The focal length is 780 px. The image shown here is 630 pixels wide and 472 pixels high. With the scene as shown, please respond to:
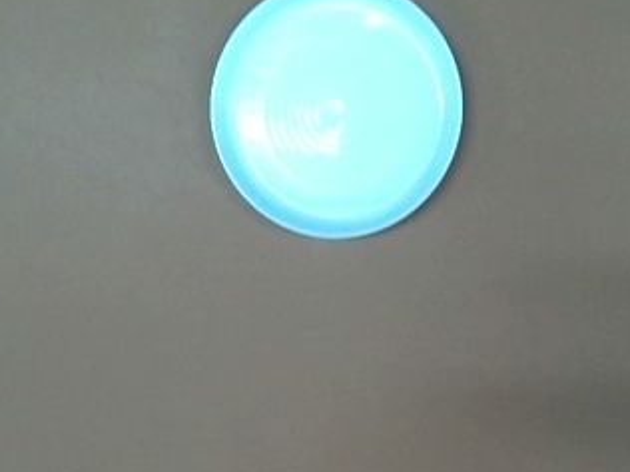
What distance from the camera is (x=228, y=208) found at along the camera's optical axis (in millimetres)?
610

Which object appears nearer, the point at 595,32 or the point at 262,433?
the point at 595,32

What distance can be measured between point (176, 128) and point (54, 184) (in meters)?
0.11

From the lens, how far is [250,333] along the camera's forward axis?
61.3 centimetres

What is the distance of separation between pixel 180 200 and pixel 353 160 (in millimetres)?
139

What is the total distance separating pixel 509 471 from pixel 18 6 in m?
0.52

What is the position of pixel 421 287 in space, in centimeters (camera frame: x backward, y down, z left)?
(-59.4, 4.1, -8.3)

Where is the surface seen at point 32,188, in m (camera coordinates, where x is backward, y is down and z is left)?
(-0.628, -0.036, 0.221)

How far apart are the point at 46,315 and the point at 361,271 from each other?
258 mm

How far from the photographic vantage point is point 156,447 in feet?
2.06

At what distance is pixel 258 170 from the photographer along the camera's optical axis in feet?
1.95

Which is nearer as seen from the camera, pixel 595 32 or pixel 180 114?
pixel 595 32

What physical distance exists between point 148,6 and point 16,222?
0.645 feet

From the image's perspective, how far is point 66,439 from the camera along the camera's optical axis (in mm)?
637

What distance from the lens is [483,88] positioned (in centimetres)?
58.2

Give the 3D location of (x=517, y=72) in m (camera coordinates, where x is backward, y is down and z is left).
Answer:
(-0.578, -0.119, -0.149)

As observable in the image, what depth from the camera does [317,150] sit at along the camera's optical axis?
592mm

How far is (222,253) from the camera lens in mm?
612

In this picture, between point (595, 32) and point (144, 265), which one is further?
point (144, 265)

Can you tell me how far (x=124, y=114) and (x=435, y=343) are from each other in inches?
11.72

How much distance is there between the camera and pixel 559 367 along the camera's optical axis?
0.58 meters
